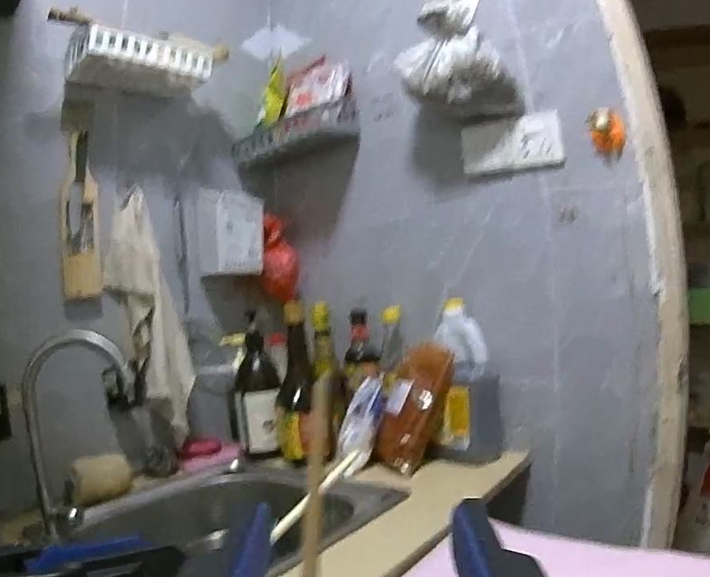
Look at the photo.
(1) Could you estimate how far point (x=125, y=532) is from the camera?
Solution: 607 mm.
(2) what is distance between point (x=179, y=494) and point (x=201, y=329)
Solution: 327 mm.
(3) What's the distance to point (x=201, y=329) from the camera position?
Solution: 917 mm.
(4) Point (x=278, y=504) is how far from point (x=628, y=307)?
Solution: 624 mm.
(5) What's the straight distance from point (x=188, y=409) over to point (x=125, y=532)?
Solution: 282 mm.
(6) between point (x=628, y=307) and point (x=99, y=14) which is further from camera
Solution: Point (x=99, y=14).
